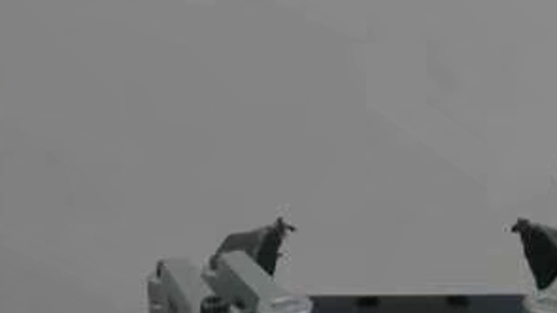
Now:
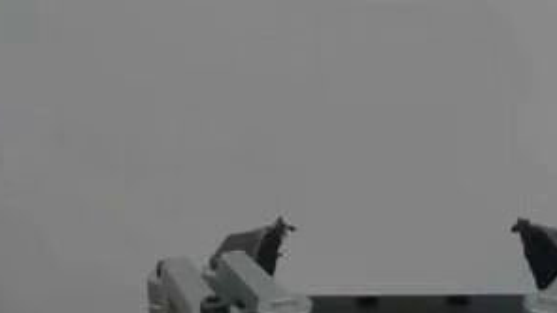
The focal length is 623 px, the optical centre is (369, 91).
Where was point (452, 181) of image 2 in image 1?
[389, 201]
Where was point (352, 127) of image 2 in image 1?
[288, 144]
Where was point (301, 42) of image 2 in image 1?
[238, 56]
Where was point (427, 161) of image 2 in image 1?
[365, 180]
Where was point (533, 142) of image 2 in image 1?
[472, 162]
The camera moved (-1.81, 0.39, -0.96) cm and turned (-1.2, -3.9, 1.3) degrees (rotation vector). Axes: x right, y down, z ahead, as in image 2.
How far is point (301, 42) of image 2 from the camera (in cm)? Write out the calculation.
In image 1: (238, 56)
Lens distortion: small
Corrected for the turn = (238, 56) rotated by (1.2, 3.9, -1.3) degrees = (281, 46)
Parallax in x = 281 - 301 = -20 px
Pixels from centre = 281 - 369 = -88 px
Depth = (focal length * move right - pixels from centre * move ahead) / parallax = (623 * (-1.81) - (-88) * (-0.96)) / (-20) = (-1127.63 - 84.48) / (-20) = -1212.11 / (-20) = 60.6 cm
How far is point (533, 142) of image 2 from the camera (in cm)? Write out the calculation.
In image 1: (472, 162)
Lens distortion: small
Corrected for the turn = (472, 162) rotated by (1.2, 3.9, -1.3) degrees = (517, 147)
Parallax in x = 517 - 533 = -16 px
Pixels from centre = 517 - 369 = 148 px
Depth = (focal length * move right - pixels from centre * move ahead) / parallax = (623 * (-1.81) - 148 * (-0.96)) / (-16) = (-1127.63 - (-142.08)) / (-16) = -985.55 / (-16) = 61.6 cm
